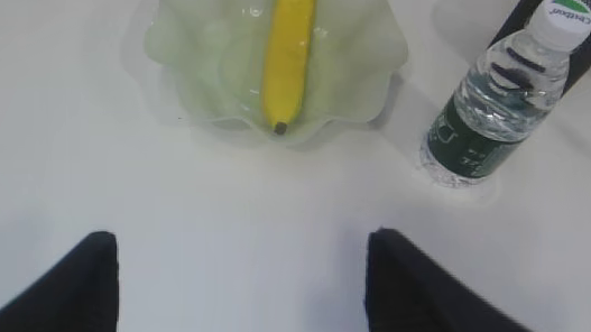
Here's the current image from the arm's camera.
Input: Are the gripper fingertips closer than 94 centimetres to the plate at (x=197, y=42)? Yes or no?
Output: Yes
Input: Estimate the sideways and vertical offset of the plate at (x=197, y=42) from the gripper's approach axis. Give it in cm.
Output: Left 3.7 centimetres; down 3.8 centimetres
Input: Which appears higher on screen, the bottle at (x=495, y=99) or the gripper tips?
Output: The bottle at (x=495, y=99)
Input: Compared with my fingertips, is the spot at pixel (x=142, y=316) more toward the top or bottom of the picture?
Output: Bottom
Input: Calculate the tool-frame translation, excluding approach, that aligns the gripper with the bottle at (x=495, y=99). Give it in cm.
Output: Right 17.0 centimetres; down 4.4 centimetres
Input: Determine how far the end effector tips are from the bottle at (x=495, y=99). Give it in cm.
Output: Approximately 30.4 centimetres
